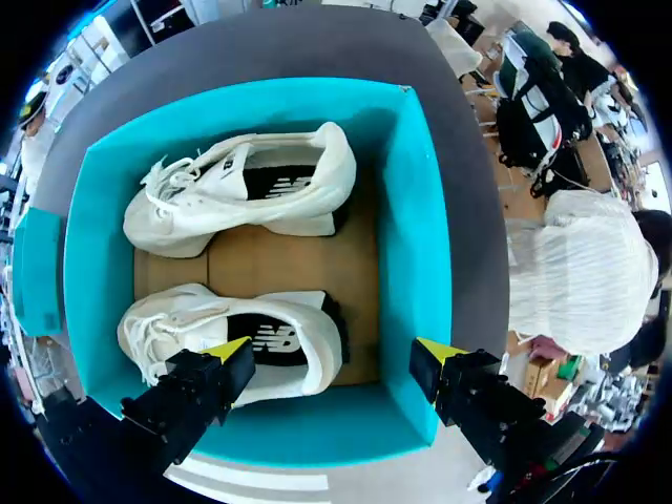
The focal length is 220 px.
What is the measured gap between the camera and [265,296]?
0.24 m

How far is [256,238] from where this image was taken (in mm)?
251

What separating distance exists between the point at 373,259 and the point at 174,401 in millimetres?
242

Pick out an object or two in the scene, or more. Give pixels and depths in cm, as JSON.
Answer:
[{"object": "box wall", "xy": [420, 263], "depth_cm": 15.6}]

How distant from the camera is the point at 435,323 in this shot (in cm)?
13.3

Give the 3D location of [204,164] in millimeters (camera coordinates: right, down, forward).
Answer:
(-117, -84, 162)

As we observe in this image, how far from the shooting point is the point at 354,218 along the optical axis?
26.4 cm

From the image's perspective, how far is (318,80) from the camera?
13.4cm

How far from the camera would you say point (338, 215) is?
26.2cm

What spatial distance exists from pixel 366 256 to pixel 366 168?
11.5 cm

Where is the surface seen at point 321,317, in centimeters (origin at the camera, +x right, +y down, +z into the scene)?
(-1.0, 4.9, 17.6)

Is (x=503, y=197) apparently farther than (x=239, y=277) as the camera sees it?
Yes

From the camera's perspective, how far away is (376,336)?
0.25 metres

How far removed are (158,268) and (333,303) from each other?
24.5 centimetres

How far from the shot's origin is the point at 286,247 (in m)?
0.25

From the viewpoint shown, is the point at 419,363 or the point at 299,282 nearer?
the point at 419,363

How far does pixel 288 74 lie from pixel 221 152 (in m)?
0.26

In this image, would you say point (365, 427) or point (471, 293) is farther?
point (471, 293)
